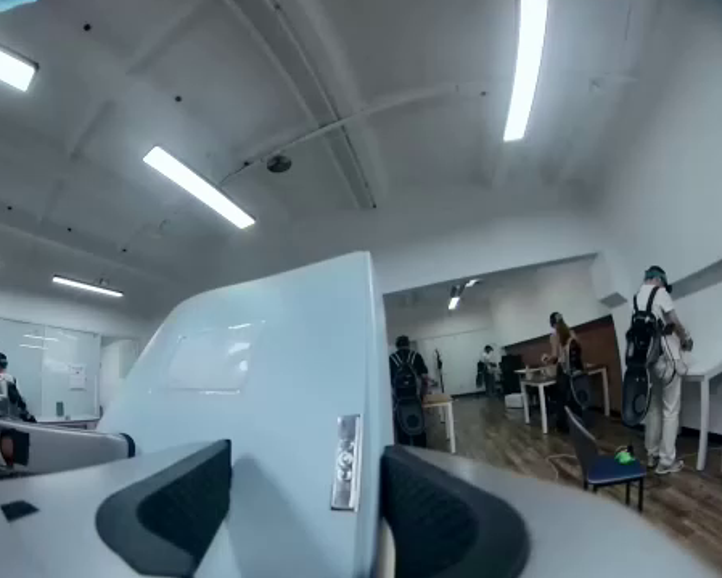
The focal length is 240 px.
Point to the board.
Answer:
(275,380)

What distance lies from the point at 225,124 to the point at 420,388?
372.5 cm

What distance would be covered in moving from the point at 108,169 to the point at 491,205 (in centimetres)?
492.8

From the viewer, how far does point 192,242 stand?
3668mm

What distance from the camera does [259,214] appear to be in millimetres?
3510

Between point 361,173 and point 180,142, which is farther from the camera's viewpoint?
point 361,173

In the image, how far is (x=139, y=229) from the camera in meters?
2.92

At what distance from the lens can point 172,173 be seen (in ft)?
5.04

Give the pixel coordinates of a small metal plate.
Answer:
(346, 464)

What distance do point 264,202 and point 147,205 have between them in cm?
174.0

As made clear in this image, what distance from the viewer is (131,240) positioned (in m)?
3.08

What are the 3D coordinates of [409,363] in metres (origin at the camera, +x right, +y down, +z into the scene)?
(0.644, 0.938, 3.078)

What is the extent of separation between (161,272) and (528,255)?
6.43m

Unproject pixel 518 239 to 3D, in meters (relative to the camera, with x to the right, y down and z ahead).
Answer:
(2.068, -0.682, 3.050)

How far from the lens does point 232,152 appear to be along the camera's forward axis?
2.38 m

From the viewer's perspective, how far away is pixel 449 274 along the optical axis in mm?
3124

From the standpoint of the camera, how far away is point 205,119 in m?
1.91

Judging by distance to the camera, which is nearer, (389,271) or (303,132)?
(303,132)
